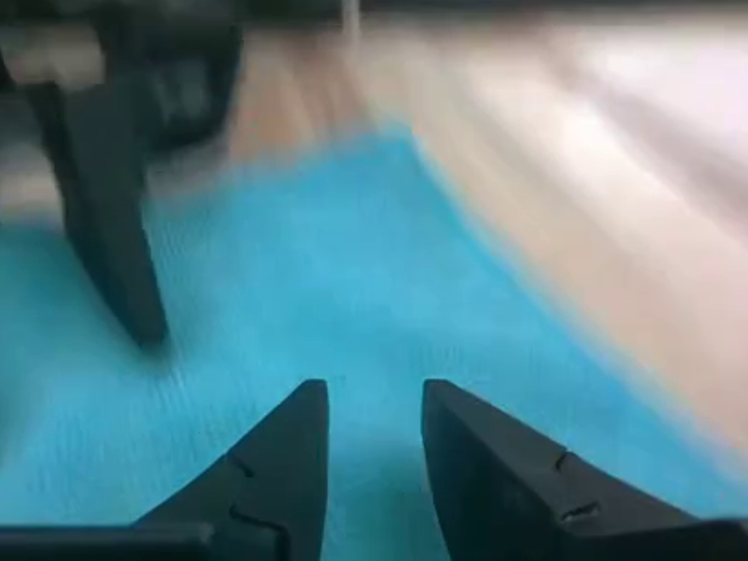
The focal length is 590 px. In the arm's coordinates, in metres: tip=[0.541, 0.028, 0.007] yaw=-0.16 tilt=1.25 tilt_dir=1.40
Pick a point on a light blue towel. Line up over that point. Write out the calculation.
Light blue towel: pixel (330, 277)
Going straight down, the gripper lands at: (366, 473)
Error right in the picture: about -0.007 m
Error up in the picture: about 0.066 m
Picture right, in the arm's axes = (cos(yaw), sin(yaw)) = (cos(-0.16), sin(-0.16)) = (0.987, -0.159)
Picture up, in the arm's axes = (-sin(yaw), cos(yaw)) = (0.159, 0.987)
Move = error right * picture right + error up * picture up = -0.007 * (0.987, -0.159) + 0.066 * (0.159, 0.987) = (0.004, 0.066) m
Target = tip + move = (0.541, 0.028) + (0.004, 0.066) = (0.545, 0.094) m
Distance to move = sqrt(0.004^2 + 0.066^2) = 0.066 m
Lined up to begin with (within 0.02 m)? 0.066 >= 0.02, so no
